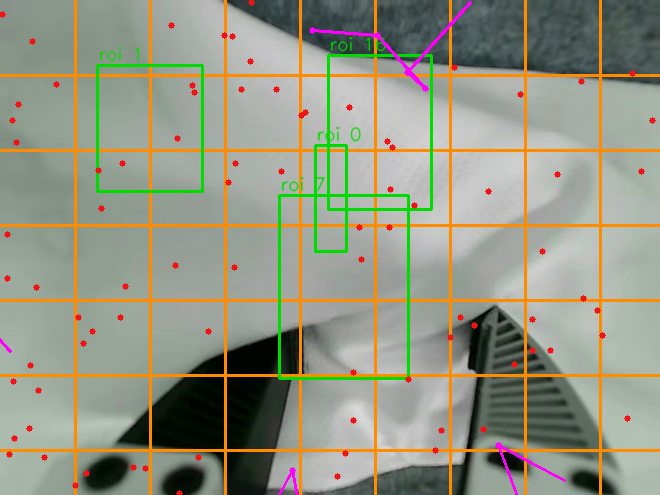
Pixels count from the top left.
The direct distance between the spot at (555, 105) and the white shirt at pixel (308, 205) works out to 7.8 cm.
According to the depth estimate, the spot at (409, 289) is 14.5 cm from the camera.
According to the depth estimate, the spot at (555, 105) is 13.8 cm from the camera.
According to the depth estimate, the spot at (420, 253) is 13.9 cm from the camera.
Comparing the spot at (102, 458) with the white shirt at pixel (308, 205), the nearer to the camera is the spot at (102, 458).
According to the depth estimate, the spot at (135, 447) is 9.0 cm from the camera.
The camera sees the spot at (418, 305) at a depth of 14.8 cm.
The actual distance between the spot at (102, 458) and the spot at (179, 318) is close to 5.9 cm.
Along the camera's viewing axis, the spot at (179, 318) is 14.1 cm out.
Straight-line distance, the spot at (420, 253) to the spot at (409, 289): 1.3 cm.
